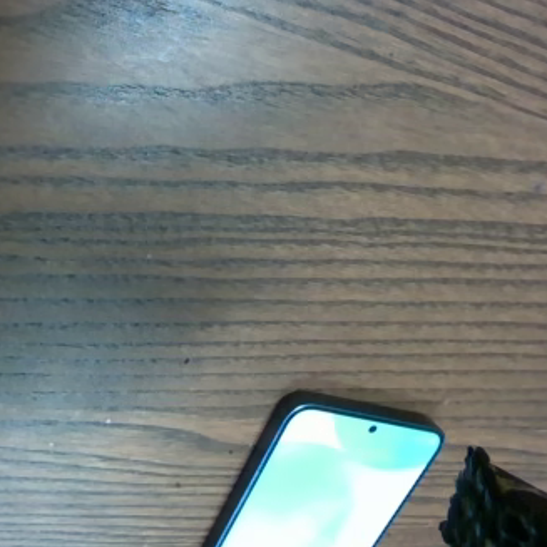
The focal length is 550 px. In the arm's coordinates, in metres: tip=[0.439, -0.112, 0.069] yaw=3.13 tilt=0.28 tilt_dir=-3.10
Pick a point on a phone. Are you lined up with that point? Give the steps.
Phone: at (343, 454)
Going straight down, the gripper lands at: (128, 303)
Error right in the picture ~ 0.076 m
Error up in the picture ~ -0.069 m
Picture right, in the arm's axes = (cos(yaw), sin(yaw)) = (cos(3.13), sin(3.13)) = (-1.000, 0.012)
Picture up, in the arm's axes = (-sin(yaw), cos(yaw)) = (-0.012, -1.000)
Move = error right * picture right + error up * picture up = 0.076 * (-1.000, 0.012) + (-0.069) * (-0.012, -1.000) = (-0.075, 0.070) m
Goal = tip + move = (0.439, -0.112) + (-0.075, 0.070) = (0.364, -0.042) m
Length of the move = sqrt((-0.075)**2 + 0.070**2) = 0.103 m
Lined up (within 0.02 m)? 0.103 >= 0.02, so no
